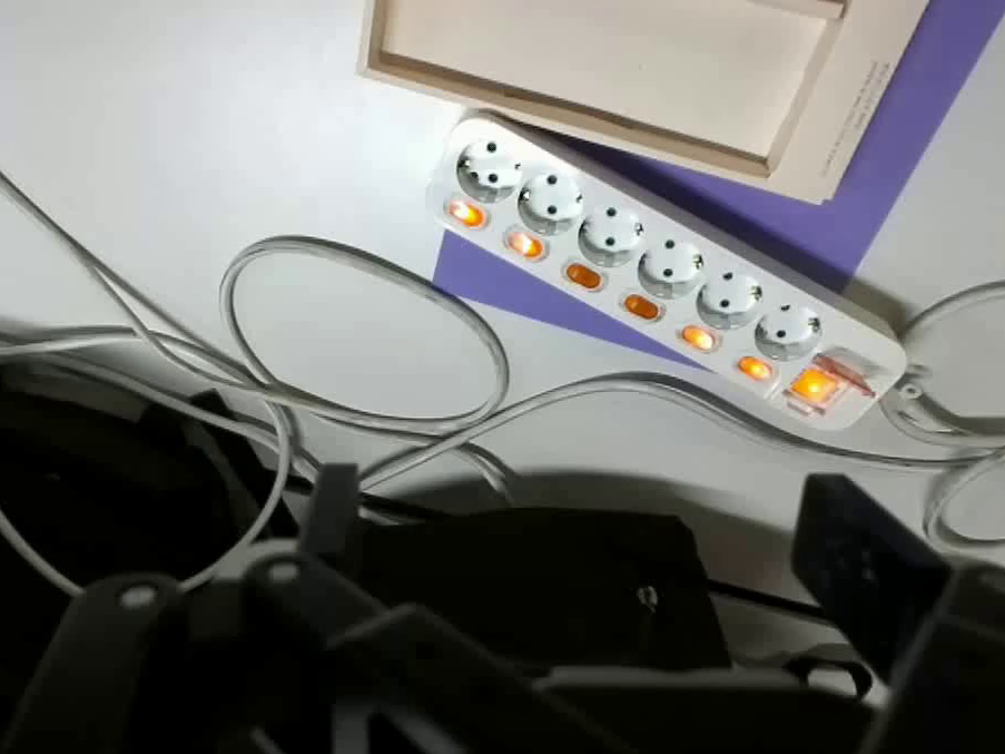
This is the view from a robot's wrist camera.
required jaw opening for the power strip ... 7.7cm
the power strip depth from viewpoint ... 51.1cm
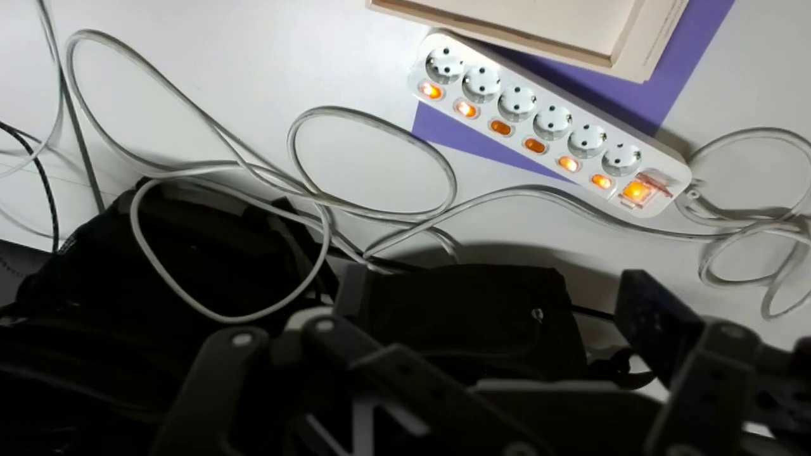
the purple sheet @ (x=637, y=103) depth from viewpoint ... 49.1cm
